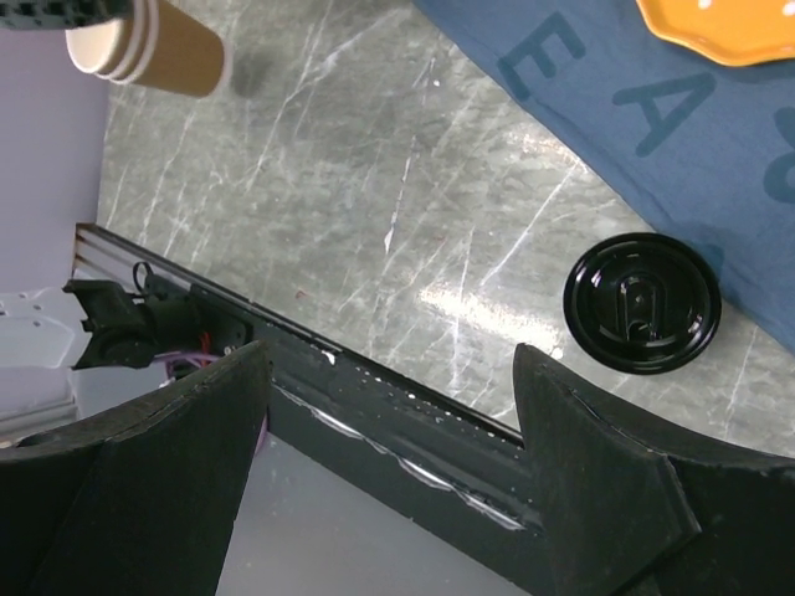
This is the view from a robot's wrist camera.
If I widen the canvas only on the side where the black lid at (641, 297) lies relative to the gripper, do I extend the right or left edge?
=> right
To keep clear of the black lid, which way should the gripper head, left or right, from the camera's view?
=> left
